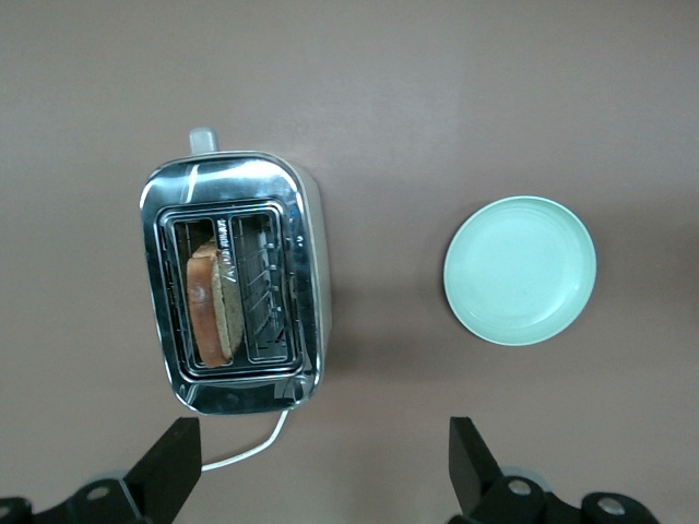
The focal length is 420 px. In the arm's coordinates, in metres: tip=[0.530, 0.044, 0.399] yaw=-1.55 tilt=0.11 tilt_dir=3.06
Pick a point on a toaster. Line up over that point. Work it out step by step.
Toaster: at (234, 231)
Spot straight below the gripper: (348, 252)
Gap right in the image ≈ -0.098 m
Gap up in the image ≈ 0.051 m
Image right, in the arm's axes = (cos(yaw), sin(yaw)) = (cos(-1.55), sin(-1.55)) = (0.021, -1.000)
Image up, in the arm's axes = (-sin(yaw), cos(yaw)) = (1.000, 0.021)
Move = gap right * image right + gap up * image up = -0.098 * (0.021, -1.000) + 0.051 * (1.000, 0.021) = (0.049, 0.099) m
Goal = tip + move = (0.530, 0.044) + (0.049, 0.099) = (0.579, 0.143) m
Distance to move = sqrt(0.049^2 + 0.099^2) = 0.110 m
Lined up before the move (within 0.02 m)? 0.110 >= 0.02, so no
